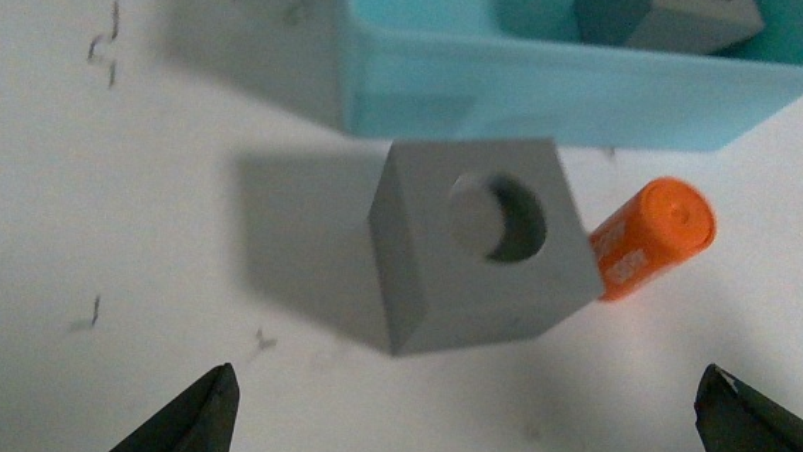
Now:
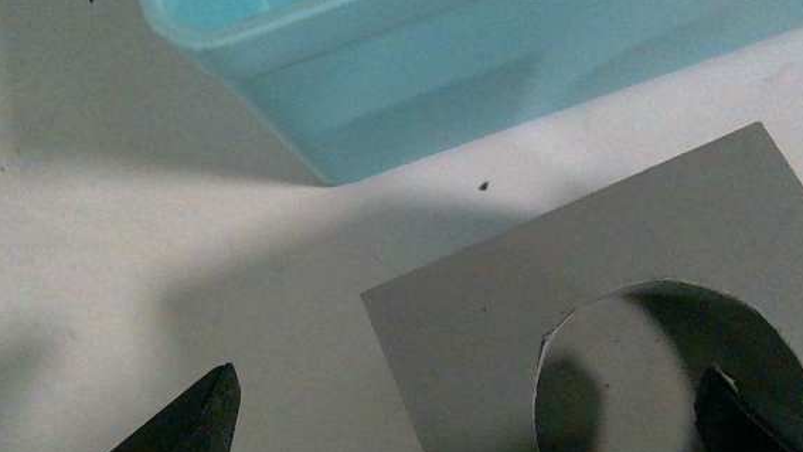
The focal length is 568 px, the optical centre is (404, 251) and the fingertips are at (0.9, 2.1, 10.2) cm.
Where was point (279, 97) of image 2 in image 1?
[370, 65]
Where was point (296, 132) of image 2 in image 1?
[364, 87]
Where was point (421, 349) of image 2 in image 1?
[413, 166]
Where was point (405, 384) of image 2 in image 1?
[403, 176]
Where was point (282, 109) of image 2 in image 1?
[367, 72]
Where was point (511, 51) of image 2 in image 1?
[466, 91]
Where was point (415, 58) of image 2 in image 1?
[430, 73]
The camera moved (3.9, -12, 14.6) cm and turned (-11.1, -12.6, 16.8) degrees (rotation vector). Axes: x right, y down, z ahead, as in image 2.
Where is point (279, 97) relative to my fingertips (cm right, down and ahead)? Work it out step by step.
Same point in image 1: (370, 65)
Lens distortion: small
Corrected for the turn = (370, 65) rotated by (11.1, 12.6, -16.8) degrees = (422, -65)
Disparity in y = -65 - 97 = -162 px
Pixels from centre = -65 - 251 = -316 px
Depth = (focal length * move down - pixels from centre * move ahead) / disparity = (568 * (-12) - (-316) * 14.6) / (-162) = (-6816 - (-4613.6)) / (-162) = -2202.4 / (-162) = 13.6 cm
Right of the camera = (x - centre x) * depth / focal length = (279 - 404) * 13.6 / 568 = -3.0 cm
Down from the camera = (y - centre y) * depth / focal length = (97 - 251) * 13.6 / 568 = -3.7 cm
Offset = (right, down, depth) - fingertips = (-3.0, -3.7, 13.6) - (0.9, 2.1, 10.2) = (-3.9, -5.8, 3.4) cm
If I closed now, would that point be between the fingertips? no
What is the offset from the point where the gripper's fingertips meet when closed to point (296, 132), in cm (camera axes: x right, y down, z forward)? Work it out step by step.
Same point in image 1: (364, 87)
Lens distortion: small
Corrected for the turn = (364, 87) rotated by (11.1, 12.6, -16.8) degrees = (423, -38)
Disparity in y = -38 - 132 = -170 px
Pixels from centre = -38 - 251 = -289 px
Depth = (focal length * move down - pixels from centre * move ahead) / disparity = (568 * (-12) - (-289) * 14.6) / (-170) = (-6816 - (-4219.4)) / (-170) = -2596.6 / (-170) = 15.3 cm
Right of the camera = (x - centre x) * depth / focal length = (296 - 404) * 15.3 / 568 = -2.9 cm
Down from the camera = (y - centre y) * depth / focal length = (132 - 251) * 15.3 / 568 = -3.2 cm
Offset = (right, down, depth) - fingertips = (-2.9, -3.2, 15.3) - (0.9, 2.1, 10.2) = (-3.8, -5.3, 5.1) cm
If I closed now, would that point be between the fingertips? no
